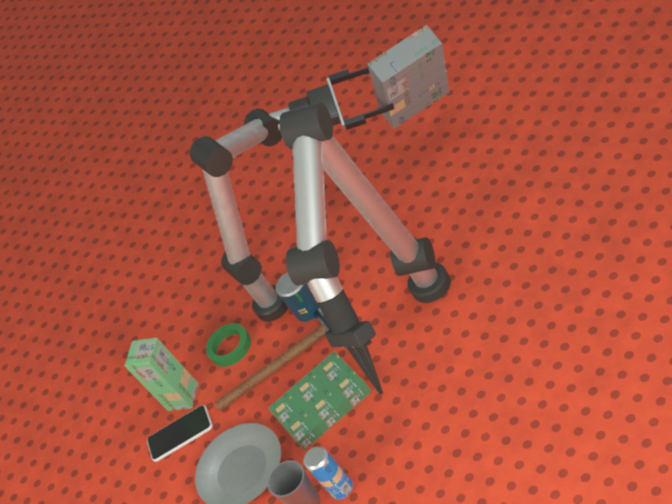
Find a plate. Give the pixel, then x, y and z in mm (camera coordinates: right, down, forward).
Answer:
(238, 464), at (-215, 468, 2888)

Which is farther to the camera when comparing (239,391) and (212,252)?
(212,252)

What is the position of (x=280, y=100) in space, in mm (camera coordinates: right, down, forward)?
(-155, -421, 3646)

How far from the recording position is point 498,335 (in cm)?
280.7

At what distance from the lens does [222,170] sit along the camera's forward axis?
2.840m

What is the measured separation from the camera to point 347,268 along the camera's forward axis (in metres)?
3.127

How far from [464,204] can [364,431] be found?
622 mm

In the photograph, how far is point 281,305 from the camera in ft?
10.177

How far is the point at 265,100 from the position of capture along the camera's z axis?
367.5cm

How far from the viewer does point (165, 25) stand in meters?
4.140

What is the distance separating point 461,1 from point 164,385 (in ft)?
4.453

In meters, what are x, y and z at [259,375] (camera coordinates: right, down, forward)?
(-0.175, 0.283, 3.000)

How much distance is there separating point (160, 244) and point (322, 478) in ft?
3.454

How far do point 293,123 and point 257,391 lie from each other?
31.14 inches

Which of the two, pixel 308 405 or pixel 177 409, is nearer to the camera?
pixel 308 405

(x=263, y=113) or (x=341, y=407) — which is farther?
(x=263, y=113)

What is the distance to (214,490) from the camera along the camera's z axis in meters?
2.866

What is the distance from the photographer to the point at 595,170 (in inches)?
117.39
